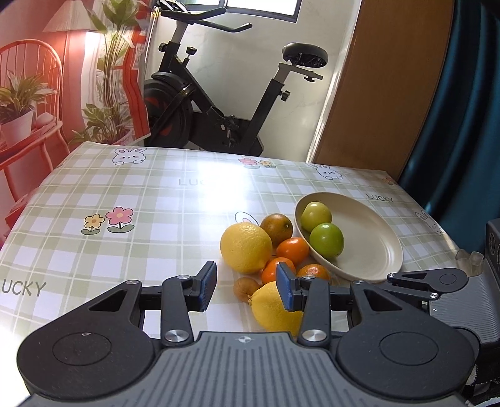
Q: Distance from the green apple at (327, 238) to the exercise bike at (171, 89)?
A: 1093 mm
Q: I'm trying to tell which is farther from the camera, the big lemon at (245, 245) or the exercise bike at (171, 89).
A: The exercise bike
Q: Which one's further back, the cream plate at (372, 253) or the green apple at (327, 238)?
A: The cream plate
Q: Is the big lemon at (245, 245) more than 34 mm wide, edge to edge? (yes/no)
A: Yes
